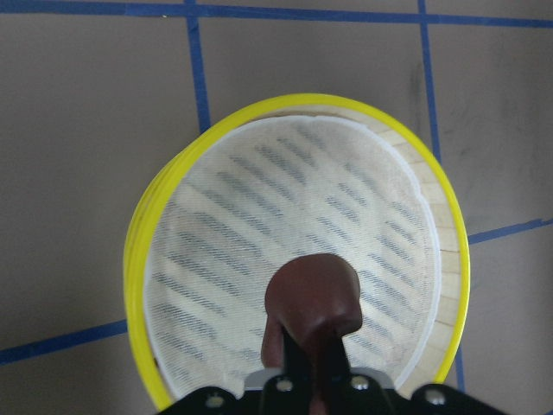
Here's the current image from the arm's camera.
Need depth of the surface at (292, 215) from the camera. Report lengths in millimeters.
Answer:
263
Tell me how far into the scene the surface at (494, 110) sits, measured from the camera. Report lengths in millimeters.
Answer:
453
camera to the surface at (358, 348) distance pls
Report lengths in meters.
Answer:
0.281
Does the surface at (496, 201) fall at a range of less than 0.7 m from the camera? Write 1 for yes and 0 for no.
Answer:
1
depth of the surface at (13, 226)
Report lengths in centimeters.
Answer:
27.6
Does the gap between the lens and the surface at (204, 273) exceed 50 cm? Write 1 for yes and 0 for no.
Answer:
0
